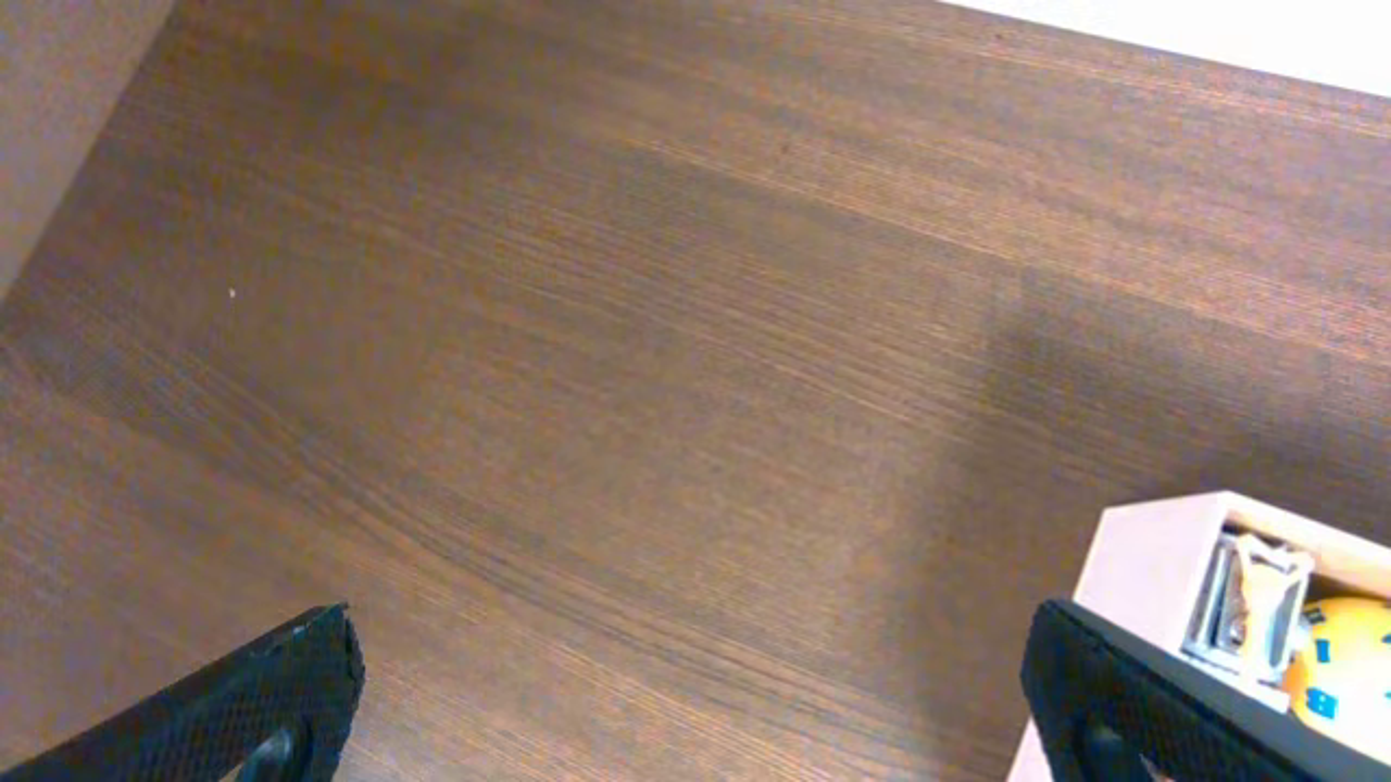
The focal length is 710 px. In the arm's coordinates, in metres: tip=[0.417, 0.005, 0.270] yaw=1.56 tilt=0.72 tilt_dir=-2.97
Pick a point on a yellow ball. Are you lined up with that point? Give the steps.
Yellow ball: pixel (1339, 670)
Where the gripper would land if it went straight down: (773, 590)
Gap right in the image ≈ 0.219 m
Gap up in the image ≈ -0.026 m
Image right, in the arm's axes = (cos(yaw), sin(yaw)) = (cos(1.56), sin(1.56)) = (0.011, 1.000)
Image up, in the arm's axes = (-sin(yaw), cos(yaw)) = (-1.000, 0.011)
Move = gap right × image right + gap up × image up = 0.219 × (0.011, 1.000) + (-0.026) × (-1.000, 0.011) = (0.028, 0.219) m
New position = tip + move = (0.417, 0.005) + (0.028, 0.219) = (0.445, 0.224) m
Length of the move = √(0.028² + 0.219²) = 0.221 m
Lined up (within 0.02 m)? 0.221 ≥ 0.02, so no
